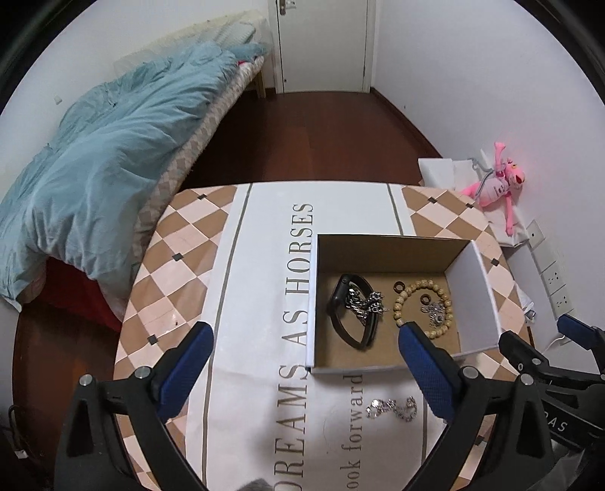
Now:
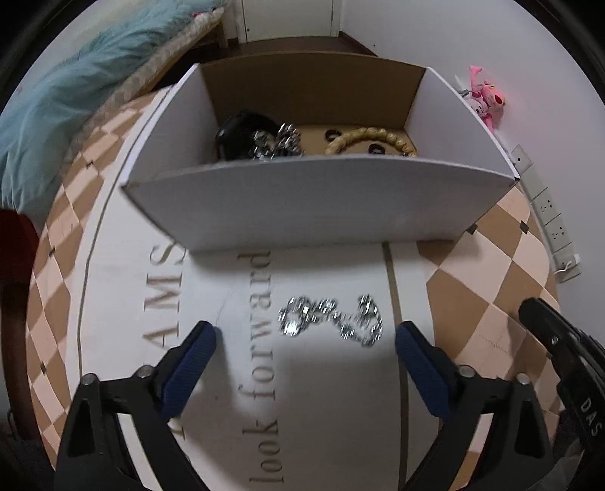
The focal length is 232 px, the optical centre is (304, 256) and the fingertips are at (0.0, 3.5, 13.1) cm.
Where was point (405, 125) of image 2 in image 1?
[445, 271]
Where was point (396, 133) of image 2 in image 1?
[439, 280]
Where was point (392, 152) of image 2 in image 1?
[435, 299]
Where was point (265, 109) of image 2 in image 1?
[356, 264]
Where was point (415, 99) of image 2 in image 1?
[455, 261]
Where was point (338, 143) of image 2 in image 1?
[403, 297]
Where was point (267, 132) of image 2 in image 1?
[359, 287]
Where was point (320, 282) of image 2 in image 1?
[388, 391]
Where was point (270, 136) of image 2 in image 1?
[361, 292]
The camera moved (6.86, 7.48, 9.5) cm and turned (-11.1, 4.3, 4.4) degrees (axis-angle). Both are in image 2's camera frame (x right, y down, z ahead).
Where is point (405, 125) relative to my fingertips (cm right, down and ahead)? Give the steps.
Match in image 1: (445, 271)
Lens distortion: too large to triangulate
Depth by eye ≈ 17.1 cm
Right of the camera ≈ 9.2 cm
Down from the camera ≈ -11.8 cm
Offset = (right, down, depth) - fingertips = (9.2, -11.8, 17.1) - (0.0, 3.5, 13.1) = (9.2, -15.3, 4.0) cm
Between the fingers? no
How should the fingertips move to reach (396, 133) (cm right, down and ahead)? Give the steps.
Match in image 1: (439, 280)
Lens distortion: too large to triangulate
Depth by eye ≈ 17.4 cm
Right of the camera ≈ 8.2 cm
Down from the camera ≈ -11.0 cm
Offset = (right, down, depth) - fingertips = (8.2, -11.0, 17.4) - (0.0, 3.5, 13.1) = (8.2, -14.5, 4.3) cm
Between the fingers? no
